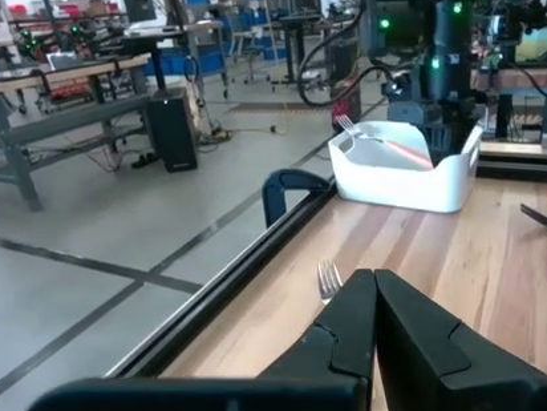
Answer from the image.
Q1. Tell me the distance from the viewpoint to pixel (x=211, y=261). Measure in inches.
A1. 92.4 inches

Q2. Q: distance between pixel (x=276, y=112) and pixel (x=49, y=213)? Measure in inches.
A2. 109.2 inches

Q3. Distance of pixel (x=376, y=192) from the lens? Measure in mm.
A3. 581 millimetres

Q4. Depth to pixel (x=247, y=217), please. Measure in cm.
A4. 278.6 centimetres

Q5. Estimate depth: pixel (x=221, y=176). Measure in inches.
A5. 139.0 inches

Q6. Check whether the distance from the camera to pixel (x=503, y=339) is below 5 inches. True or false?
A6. False

